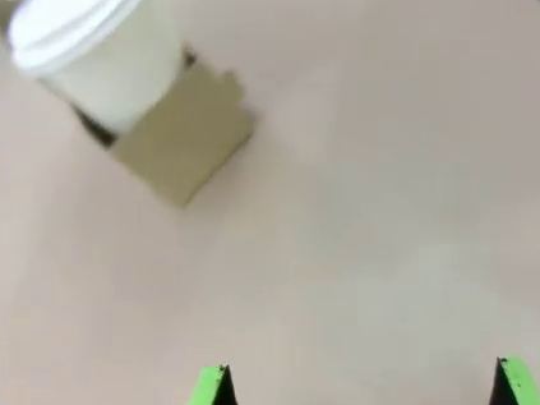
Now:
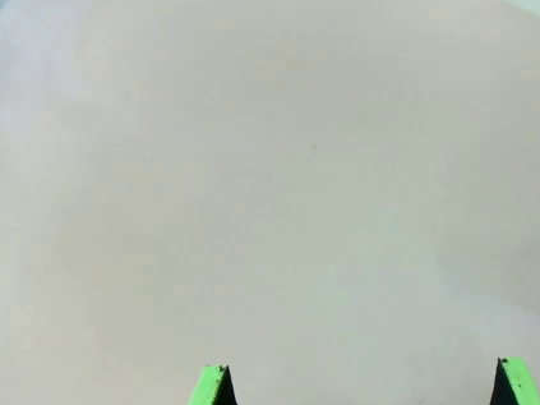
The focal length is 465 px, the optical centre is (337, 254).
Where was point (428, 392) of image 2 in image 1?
[435, 398]
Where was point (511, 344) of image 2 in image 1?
[522, 358]
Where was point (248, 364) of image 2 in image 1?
[256, 351]
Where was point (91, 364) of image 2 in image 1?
[95, 335]
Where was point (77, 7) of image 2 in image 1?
out of view
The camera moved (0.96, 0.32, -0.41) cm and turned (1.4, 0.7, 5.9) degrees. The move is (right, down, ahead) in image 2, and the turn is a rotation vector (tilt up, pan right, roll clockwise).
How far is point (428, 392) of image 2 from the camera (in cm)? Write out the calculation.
Match in image 1: (435, 398)
Lens distortion: too large to triangulate
Depth by eye: about 26.7 cm
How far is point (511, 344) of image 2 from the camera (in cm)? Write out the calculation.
Match in image 1: (522, 358)
Lens distortion: too large to triangulate
Depth by eye: about 26.4 cm
